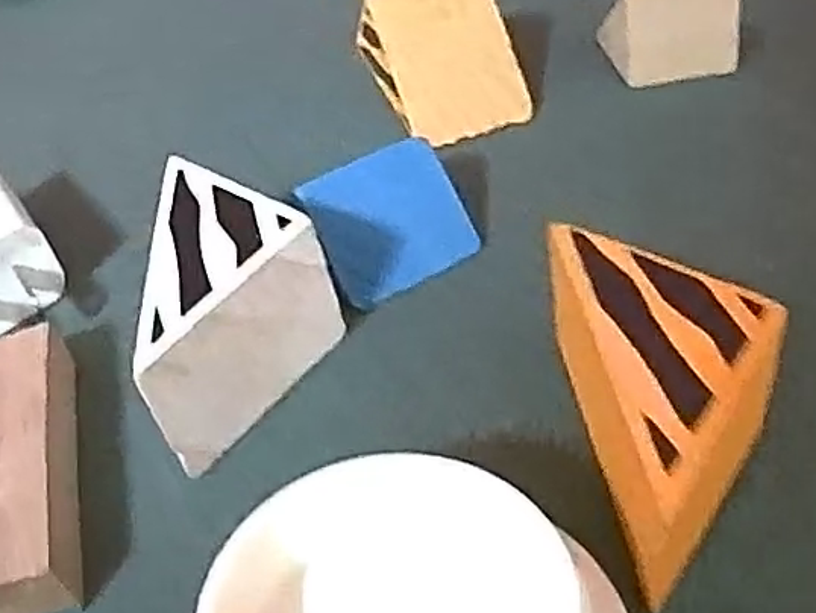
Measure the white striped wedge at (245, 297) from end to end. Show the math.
True size ≈ 4.7 cm
Edge pixels: (219, 459), (263, 193)
Size in pixels = √((263 - 219)² + (459 - 193)²) = 270 px
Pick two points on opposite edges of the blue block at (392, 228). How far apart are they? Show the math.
True size ≈ 2.8 cm
Edge pixels: (358, 157), (420, 285)
Size in pixels = √((420 - 358)² + (285 - 157)²) = 142 px
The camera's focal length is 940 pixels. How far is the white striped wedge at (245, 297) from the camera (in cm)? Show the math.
Distance from the camera = focal length · true size / size in pixels = 940 · 4.7 / 270 = 16.4 cm
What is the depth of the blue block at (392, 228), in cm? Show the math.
Distance from the camera = focal length · true size / size in pixels = 940 · 2.8 / 142 = 18.5 cm
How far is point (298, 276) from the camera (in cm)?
15.9
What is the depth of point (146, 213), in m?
0.21
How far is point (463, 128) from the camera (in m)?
0.21
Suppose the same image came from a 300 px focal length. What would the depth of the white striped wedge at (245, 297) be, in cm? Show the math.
Distance from the camera = focal length · true size / size in pixels = 300 · 4.7 / 270 = 5.2 cm
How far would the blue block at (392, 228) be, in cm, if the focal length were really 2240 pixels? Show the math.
Distance from the camera = focal length · true size / size in pixels = 2240 · 2.8 / 142 = 44.2 cm
